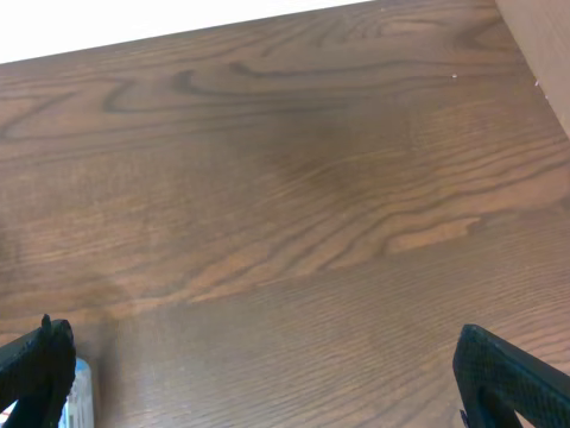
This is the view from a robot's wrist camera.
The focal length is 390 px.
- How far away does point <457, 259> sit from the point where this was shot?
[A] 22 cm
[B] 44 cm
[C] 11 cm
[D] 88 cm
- B
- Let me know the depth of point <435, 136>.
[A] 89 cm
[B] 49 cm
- B
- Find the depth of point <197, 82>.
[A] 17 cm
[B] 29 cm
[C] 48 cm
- C
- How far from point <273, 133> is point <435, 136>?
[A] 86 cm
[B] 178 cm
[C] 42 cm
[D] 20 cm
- D
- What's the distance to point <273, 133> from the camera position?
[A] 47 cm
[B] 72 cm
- A
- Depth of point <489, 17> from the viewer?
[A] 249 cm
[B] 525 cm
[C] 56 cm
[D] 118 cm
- C
